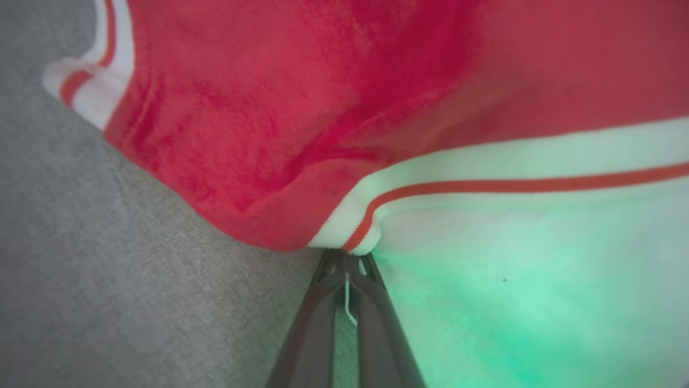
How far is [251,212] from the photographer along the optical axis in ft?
0.280

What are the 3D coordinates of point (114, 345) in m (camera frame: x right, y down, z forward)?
(-0.084, 0.056, 0.094)

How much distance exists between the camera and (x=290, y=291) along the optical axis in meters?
0.102

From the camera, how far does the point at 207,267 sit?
0.318 feet

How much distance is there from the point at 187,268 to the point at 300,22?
0.094m

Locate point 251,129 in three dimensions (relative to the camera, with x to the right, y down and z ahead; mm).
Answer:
(-30, -21, 87)

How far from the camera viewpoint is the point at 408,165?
0.090 metres

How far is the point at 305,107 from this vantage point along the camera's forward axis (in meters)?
0.088

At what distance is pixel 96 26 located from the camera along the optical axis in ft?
0.277

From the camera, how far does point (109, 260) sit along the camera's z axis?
0.301ft

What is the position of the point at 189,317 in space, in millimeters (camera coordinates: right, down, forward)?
(-57, 46, 97)

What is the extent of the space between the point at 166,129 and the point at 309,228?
0.056 metres

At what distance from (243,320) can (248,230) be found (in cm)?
3.9

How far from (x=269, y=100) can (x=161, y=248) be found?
65 mm

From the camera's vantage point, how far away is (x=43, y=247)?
0.291ft

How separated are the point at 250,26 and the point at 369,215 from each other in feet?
0.240

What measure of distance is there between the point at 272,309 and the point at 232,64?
8.8 cm

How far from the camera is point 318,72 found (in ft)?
0.290
